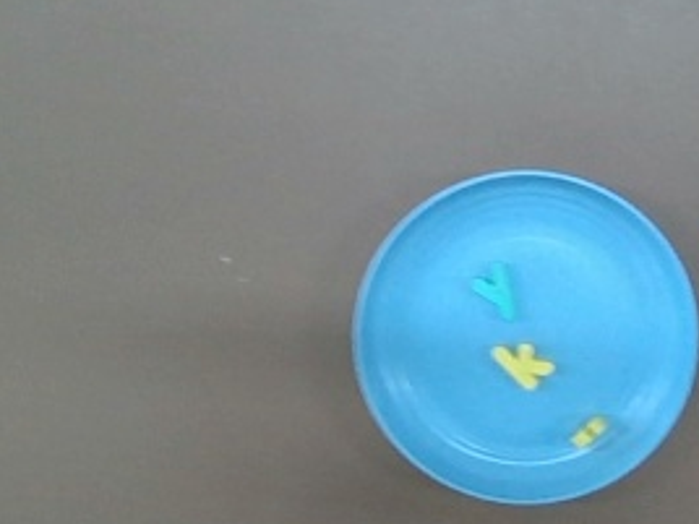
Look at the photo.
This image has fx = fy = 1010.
Input: Let me know the depth of point x=538, y=410. [cm] Digits only.
Output: 59.7
Input: Along the viewing direction, how far away is point x=69, y=181 in cm? Digits only.
Output: 62.6
Input: Is point x=663, y=303 more distant from the camera than 24cm? True or false?
Output: true
Input: how far point x=69, y=181 from point x=126, y=230
[cm] Digits only.
Output: 4.3
Input: Could you work out the distance between point x=663, y=303 and point x=538, y=410 in cm? Digits only.
Output: 9.9
Input: Measure point x=327, y=428 to point x=426, y=387, straight line. [cm] Digits only.
Output: 6.9
